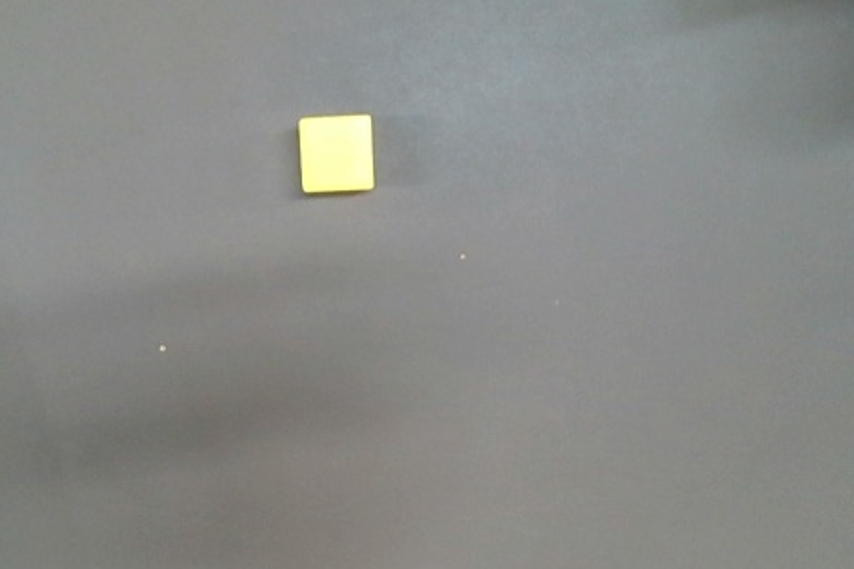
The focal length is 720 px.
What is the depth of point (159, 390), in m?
0.583
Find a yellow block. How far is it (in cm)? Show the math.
Pixel: (334, 152)
Edges: (334, 116), (338, 194)
Span in the image = √((338 - 334)² + (194 - 116)²) = 78 px
True span ≈ 5.2 cm
Depth = focal length · true span / span in the image = 720 · 5.2 / 78 = 48.0 cm
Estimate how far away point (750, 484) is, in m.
0.586
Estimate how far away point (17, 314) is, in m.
0.571
